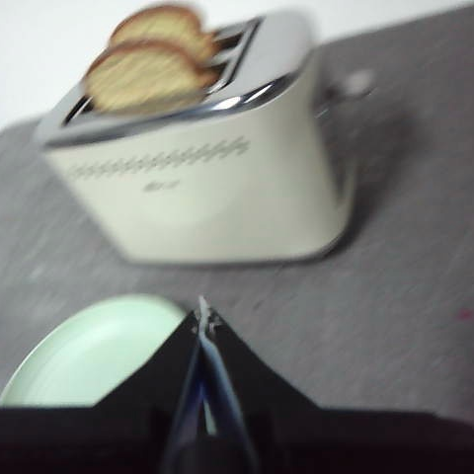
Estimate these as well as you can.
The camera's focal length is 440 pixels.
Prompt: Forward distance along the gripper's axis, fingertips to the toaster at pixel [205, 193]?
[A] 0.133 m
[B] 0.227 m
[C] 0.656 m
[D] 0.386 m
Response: B

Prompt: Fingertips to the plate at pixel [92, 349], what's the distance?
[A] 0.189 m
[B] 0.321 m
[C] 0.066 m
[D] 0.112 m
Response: B

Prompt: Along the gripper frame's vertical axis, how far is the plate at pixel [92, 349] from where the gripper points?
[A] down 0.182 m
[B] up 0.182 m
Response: A

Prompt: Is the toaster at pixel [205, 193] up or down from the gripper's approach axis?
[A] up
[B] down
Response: B

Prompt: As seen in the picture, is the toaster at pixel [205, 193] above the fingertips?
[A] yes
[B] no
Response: A

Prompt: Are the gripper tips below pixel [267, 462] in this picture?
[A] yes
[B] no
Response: B

